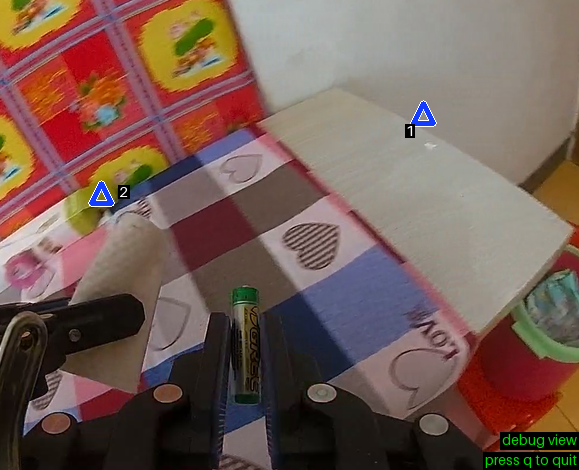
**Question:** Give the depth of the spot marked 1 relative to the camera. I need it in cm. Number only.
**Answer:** 60.2

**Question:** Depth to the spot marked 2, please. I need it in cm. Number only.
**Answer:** 41.0

